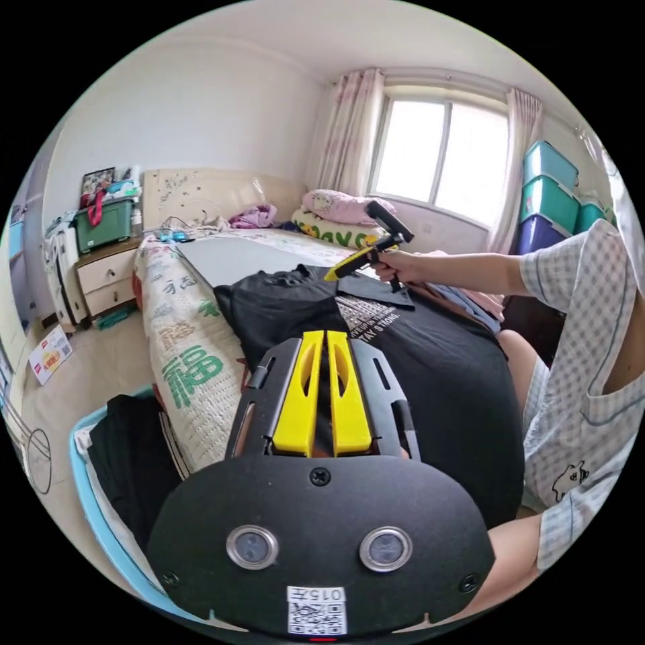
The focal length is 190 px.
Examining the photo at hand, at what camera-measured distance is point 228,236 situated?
116.4cm

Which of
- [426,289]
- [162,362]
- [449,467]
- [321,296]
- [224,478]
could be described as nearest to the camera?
[224,478]

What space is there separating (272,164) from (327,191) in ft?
3.164

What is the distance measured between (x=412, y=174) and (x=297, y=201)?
1502mm

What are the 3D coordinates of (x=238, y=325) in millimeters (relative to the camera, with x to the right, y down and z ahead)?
(-150, -4, 306)

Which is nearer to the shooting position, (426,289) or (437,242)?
(426,289)

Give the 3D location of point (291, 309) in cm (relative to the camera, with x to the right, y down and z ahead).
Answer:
(-7.2, -4.0, 39.9)

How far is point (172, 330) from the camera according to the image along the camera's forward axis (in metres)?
0.314

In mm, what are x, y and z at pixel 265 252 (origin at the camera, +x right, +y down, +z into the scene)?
(-294, -368, 847)

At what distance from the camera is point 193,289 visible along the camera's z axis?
464 millimetres

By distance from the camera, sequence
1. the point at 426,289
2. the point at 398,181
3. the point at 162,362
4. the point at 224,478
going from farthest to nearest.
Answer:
1. the point at 398,181
2. the point at 426,289
3. the point at 162,362
4. the point at 224,478

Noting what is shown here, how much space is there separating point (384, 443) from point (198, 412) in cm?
23.4

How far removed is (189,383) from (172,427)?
72 mm

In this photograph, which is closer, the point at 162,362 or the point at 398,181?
the point at 162,362

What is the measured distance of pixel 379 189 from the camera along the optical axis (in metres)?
1.926

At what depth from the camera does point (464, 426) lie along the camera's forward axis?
208 millimetres

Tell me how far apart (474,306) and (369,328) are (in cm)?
47.9

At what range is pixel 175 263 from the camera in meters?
0.628

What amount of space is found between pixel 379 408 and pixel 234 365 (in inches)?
9.92

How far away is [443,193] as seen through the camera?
1486 millimetres

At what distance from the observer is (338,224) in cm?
151.1

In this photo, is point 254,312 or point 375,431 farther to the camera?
point 254,312

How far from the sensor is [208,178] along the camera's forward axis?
1.290 m
